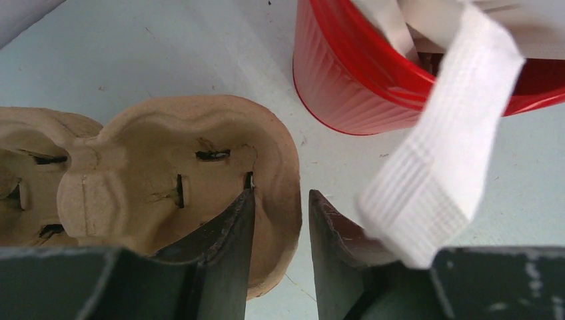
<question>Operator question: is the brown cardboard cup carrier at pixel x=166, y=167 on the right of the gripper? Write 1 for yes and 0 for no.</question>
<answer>0</answer>
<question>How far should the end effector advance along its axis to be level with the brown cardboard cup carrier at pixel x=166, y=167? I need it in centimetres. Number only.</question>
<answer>2.9</answer>
